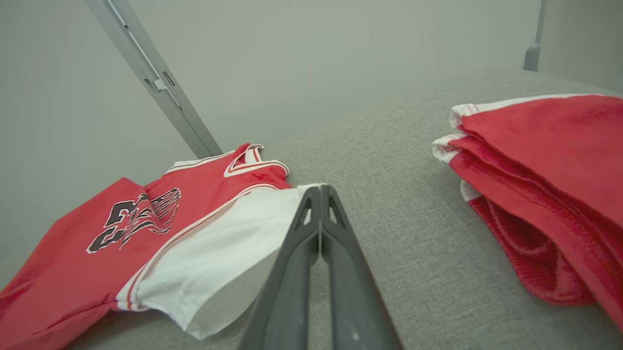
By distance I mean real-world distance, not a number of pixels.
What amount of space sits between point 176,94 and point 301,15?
0.354 metres

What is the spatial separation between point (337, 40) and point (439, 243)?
0.555 metres

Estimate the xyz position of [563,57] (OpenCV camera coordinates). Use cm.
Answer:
(77.9, -36.0, 69.6)

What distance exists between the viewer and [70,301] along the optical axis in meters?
0.200

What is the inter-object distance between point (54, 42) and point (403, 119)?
73.3cm

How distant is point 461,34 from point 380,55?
22.3 cm

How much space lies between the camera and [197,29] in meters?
0.521

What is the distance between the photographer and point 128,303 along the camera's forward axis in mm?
153

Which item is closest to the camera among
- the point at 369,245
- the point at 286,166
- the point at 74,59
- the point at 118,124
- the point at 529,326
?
the point at 529,326

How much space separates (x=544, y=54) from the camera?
2.238ft

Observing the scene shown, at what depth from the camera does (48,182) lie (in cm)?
66.5

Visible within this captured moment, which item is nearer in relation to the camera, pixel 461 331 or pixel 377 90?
pixel 461 331

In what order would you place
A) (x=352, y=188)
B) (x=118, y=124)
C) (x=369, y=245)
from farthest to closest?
1. (x=118, y=124)
2. (x=352, y=188)
3. (x=369, y=245)

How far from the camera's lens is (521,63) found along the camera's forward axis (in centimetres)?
67.8

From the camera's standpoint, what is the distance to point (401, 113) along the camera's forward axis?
12.64 inches

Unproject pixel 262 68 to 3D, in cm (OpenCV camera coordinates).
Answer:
(-11.9, -25.9, 58.4)

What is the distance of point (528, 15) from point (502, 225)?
801 mm

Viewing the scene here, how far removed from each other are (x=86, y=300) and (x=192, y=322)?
0.137 metres

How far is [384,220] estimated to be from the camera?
19.0 centimetres

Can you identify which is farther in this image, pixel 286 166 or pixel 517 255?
pixel 286 166

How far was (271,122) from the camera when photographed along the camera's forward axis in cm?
66.3

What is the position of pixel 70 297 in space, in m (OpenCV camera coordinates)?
(-0.222, 0.115, 0.209)

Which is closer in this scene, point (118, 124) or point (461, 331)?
point (461, 331)
